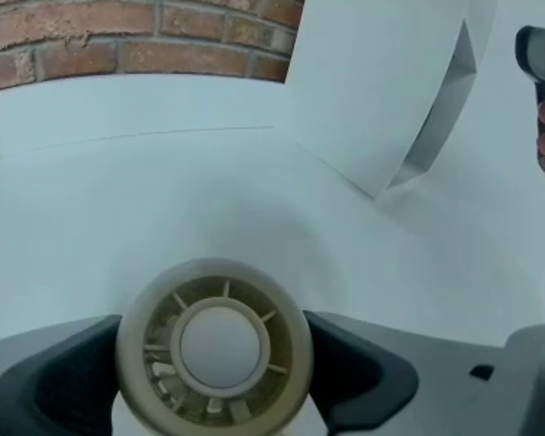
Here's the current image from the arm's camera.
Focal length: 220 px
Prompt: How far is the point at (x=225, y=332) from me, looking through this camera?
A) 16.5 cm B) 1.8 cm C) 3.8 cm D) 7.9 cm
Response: D)

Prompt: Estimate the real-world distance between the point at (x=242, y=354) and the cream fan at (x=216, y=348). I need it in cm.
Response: 1.1 cm

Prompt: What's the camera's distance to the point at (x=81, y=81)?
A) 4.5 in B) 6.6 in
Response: B)

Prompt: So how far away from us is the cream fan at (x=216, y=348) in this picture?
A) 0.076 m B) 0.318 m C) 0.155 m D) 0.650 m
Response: A)

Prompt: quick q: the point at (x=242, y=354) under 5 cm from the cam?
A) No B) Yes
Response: A)

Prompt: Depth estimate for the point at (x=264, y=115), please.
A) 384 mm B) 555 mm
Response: A)

